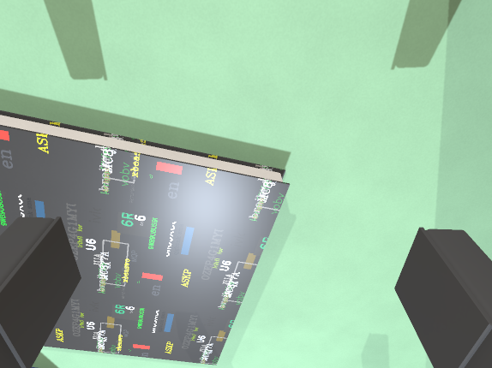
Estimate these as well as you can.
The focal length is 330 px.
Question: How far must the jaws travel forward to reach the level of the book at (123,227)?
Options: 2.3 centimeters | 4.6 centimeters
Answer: 4.6 centimeters

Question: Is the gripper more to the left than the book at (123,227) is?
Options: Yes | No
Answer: No

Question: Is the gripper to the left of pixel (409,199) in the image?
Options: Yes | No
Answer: Yes

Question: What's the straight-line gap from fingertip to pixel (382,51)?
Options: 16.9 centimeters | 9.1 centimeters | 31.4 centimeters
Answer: 9.1 centimeters

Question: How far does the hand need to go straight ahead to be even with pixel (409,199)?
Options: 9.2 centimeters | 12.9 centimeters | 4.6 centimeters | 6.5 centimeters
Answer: 6.5 centimeters

